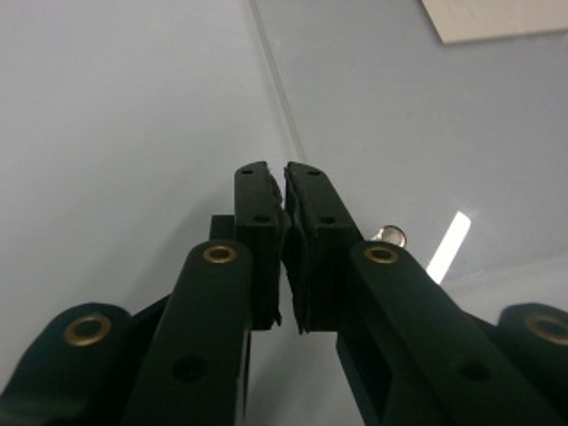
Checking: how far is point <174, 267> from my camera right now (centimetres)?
16.7
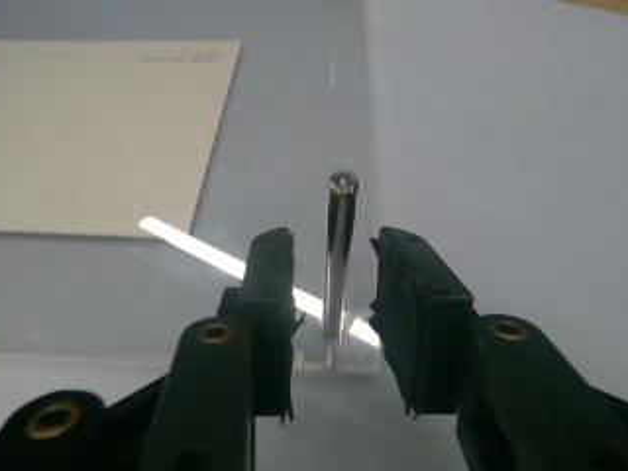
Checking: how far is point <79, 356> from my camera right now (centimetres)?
13.4
